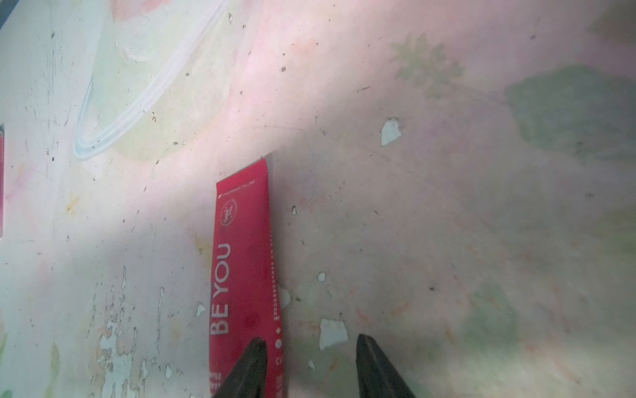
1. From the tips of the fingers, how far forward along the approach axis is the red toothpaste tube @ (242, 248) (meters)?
0.037 m
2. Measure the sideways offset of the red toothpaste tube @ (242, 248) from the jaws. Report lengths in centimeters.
3.7 cm left
